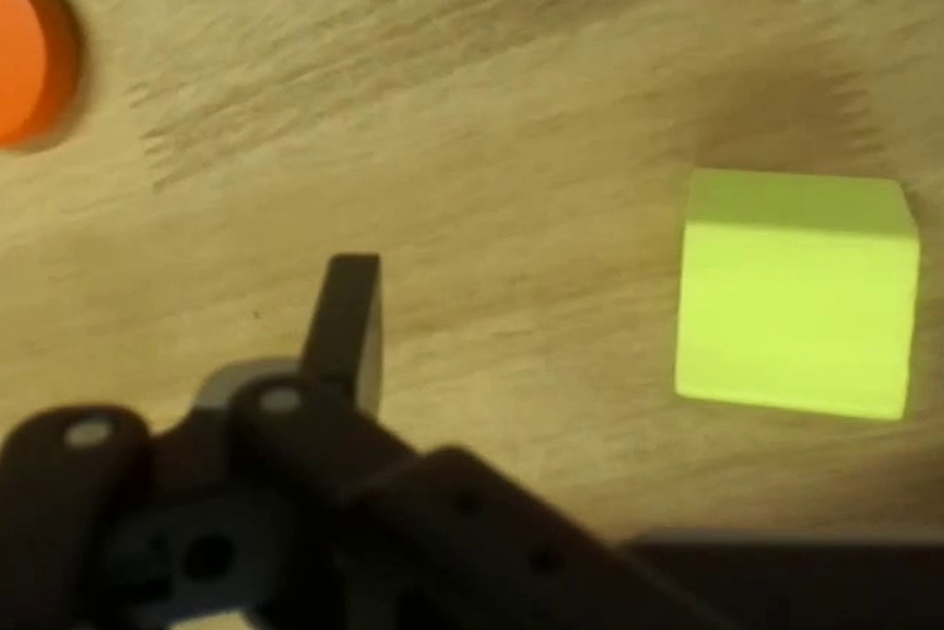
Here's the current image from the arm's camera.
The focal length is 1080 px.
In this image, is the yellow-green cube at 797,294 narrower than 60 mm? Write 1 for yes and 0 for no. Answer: 1
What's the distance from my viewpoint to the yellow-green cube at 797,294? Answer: around 161 mm
